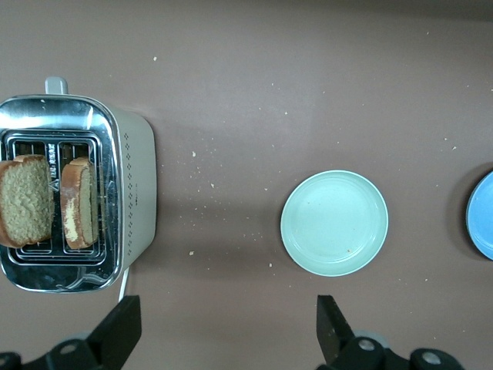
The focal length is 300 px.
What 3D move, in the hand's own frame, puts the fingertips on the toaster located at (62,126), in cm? 21.0 cm left, 11.8 cm up and 19.6 cm forward in the hand's frame.
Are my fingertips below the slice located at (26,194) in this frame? Yes.
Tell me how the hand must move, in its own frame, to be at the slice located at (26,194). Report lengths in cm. 25.2 cm left, 3.8 cm up and 18.7 cm forward, gripper frame.
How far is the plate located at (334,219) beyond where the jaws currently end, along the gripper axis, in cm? 39.1 cm from the fingertips.
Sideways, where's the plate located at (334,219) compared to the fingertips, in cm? About 16.9 cm right.
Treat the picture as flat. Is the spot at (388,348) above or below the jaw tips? In the picture, the spot at (388,348) is below the jaw tips.
